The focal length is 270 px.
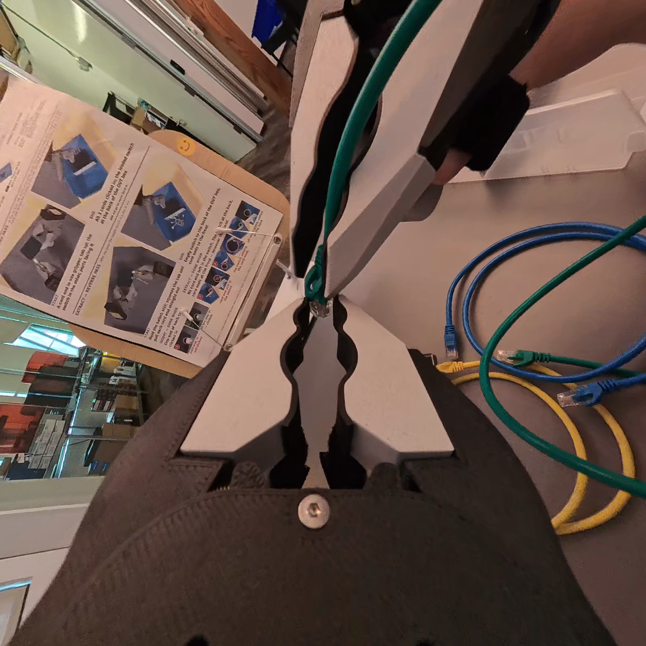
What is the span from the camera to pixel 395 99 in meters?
0.090

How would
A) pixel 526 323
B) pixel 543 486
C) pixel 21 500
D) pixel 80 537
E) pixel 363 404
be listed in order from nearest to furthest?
pixel 80 537
pixel 363 404
pixel 543 486
pixel 526 323
pixel 21 500

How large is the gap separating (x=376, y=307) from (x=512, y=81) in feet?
1.105

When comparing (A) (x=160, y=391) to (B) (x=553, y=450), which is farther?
(A) (x=160, y=391)

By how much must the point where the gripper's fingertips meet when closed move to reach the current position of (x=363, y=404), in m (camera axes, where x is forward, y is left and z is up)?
(-0.077, -0.012, -0.037)

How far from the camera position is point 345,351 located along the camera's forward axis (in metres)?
0.103

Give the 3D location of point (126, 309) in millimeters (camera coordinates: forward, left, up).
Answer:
(402, 292, 20)

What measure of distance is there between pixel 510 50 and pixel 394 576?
4.86 inches

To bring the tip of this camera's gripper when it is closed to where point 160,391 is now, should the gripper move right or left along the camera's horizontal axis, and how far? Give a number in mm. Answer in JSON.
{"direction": "left", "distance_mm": 2265}

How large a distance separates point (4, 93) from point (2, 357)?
669.7cm

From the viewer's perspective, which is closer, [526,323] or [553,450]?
[553,450]

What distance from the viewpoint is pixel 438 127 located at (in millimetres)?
82

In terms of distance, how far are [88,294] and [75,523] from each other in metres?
3.258

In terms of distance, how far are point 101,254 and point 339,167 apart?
1.399 feet

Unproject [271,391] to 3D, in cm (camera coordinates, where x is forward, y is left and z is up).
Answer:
(8.0, 1.5, -2.0)

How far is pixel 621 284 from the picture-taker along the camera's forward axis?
0.235 meters

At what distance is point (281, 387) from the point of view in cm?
8.1

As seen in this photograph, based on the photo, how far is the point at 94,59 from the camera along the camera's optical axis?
3317mm

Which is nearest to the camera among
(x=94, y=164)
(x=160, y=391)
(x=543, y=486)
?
(x=543, y=486)

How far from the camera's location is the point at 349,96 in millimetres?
107

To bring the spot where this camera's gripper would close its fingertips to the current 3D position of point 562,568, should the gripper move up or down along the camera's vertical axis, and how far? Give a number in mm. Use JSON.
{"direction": "down", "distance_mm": 56}

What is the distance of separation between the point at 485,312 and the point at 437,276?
82 mm

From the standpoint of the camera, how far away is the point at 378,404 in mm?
75

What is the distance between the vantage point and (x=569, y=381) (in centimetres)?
22.8

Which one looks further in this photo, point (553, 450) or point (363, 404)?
point (553, 450)

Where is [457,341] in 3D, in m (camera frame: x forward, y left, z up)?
(0.320, -0.159, -0.022)

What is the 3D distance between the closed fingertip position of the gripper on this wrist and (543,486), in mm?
257
